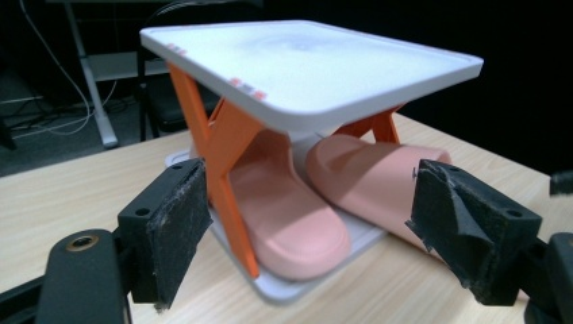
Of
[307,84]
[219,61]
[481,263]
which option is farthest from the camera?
[219,61]

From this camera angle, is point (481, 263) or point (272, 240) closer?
point (481, 263)

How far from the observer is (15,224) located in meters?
0.301

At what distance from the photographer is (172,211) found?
73 mm

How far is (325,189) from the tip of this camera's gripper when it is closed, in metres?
0.212

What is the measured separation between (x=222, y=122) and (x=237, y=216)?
8.4cm

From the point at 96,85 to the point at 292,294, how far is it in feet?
6.383

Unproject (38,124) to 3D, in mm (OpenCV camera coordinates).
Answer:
(-1512, -227, 1772)

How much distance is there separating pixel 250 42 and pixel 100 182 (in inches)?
10.03

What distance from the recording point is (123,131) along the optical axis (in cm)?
178.8

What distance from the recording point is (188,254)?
8.5 centimetres

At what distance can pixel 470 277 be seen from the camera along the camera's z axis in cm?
7.5

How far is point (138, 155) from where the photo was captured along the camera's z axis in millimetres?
419

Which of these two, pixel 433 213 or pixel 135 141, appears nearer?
pixel 433 213

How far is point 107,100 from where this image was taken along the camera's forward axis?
1910mm

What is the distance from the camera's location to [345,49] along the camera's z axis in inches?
11.52

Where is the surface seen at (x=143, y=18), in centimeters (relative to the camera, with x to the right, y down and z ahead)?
(-86.9, -87.8, 177.3)

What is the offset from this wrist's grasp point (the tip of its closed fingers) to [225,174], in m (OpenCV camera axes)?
(-0.060, 0.003, 0.128)

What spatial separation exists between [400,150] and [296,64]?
13.6 centimetres

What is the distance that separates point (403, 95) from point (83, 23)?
2025 mm

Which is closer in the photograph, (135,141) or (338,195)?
(338,195)

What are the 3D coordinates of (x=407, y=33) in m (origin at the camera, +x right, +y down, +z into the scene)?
(0.401, -0.429, 0.969)

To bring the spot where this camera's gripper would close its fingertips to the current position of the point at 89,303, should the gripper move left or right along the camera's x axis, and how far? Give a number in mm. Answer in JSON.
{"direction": "left", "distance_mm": 42}

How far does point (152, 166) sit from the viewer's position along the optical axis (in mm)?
398

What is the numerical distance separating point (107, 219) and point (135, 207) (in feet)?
0.967

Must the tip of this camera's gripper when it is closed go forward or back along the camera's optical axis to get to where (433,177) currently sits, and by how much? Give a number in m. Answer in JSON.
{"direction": "back", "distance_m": 0.024}

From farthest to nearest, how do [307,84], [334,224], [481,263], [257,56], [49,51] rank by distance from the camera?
1. [49,51]
2. [334,224]
3. [257,56]
4. [307,84]
5. [481,263]
